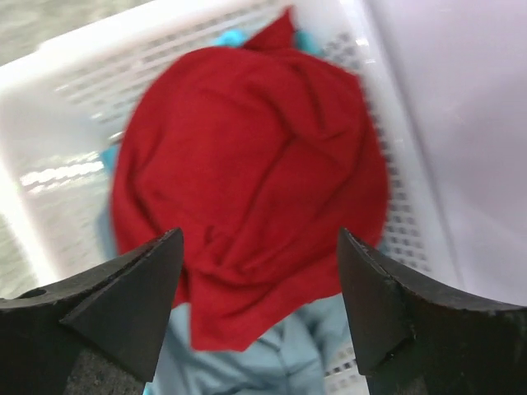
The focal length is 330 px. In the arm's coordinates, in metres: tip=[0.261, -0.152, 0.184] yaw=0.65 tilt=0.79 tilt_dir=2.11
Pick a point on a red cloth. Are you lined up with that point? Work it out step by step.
Red cloth: pixel (249, 151)
Spot straight below the gripper: (251, 213)
Error right in the image ≈ -0.001 m
Error up in the image ≈ 0.041 m
Image right, in the arm's axes = (cos(yaw), sin(yaw)) = (cos(0.65), sin(0.65)) = (0.796, 0.605)
Image up, in the arm's axes = (-sin(yaw), cos(yaw)) = (-0.605, 0.796)
Move = error right × image right + error up × image up = -0.001 × (0.796, 0.605) + 0.041 × (-0.605, 0.796) = (-0.026, 0.032) m
New position = tip + move = (0.261, -0.152) + (-0.026, 0.032) = (0.235, -0.120) m
Length of the move = √((-0.026)² + 0.032²) = 0.041 m
Lined up (within 0.02 m)? 0.041 ≥ 0.02, so no
